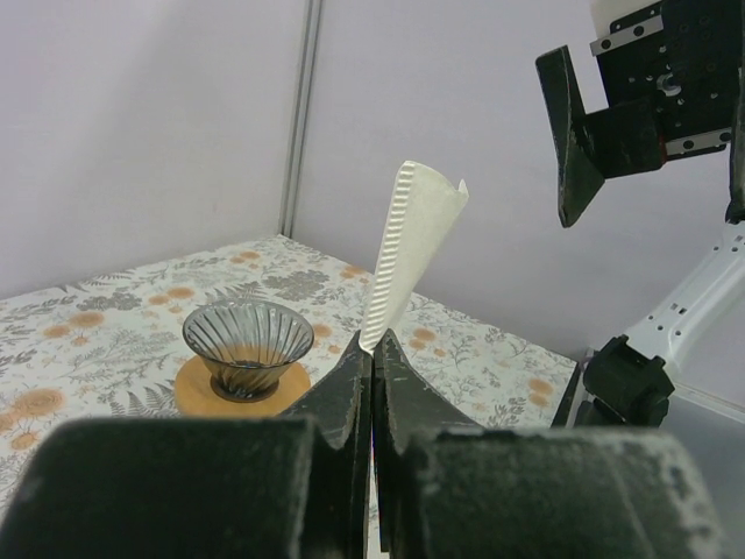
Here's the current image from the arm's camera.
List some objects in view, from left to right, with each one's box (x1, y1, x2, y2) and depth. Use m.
1. round wooden coaster: [175, 356, 311, 417], 0.383 m
2. clear glass bowl: [183, 299, 314, 402], 0.436 m

